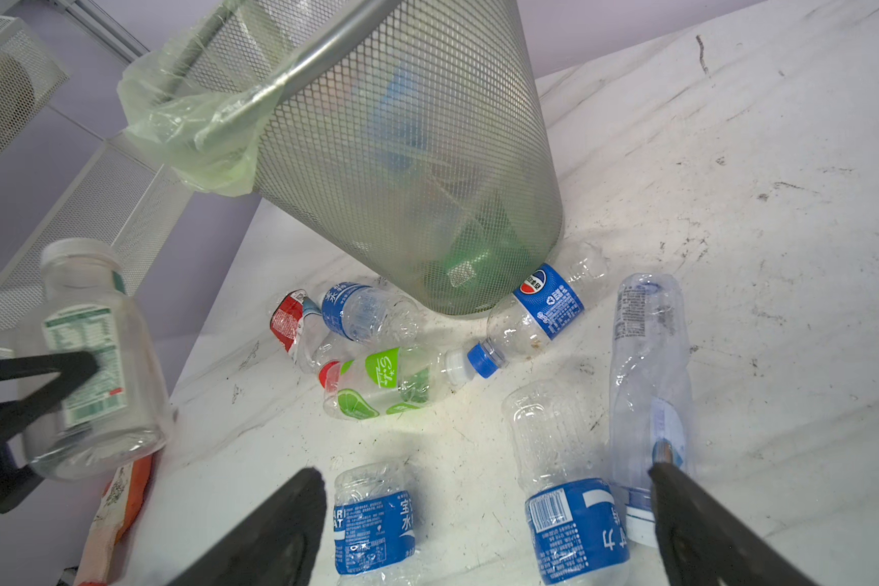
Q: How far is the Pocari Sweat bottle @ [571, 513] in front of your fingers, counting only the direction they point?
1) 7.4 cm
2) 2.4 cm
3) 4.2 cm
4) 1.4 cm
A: 1)
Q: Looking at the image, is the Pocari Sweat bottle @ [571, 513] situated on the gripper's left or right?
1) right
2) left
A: 1)
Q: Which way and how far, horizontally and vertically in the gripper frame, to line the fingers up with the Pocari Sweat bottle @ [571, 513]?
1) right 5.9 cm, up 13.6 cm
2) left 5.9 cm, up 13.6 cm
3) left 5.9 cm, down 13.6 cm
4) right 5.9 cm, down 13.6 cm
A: 4)
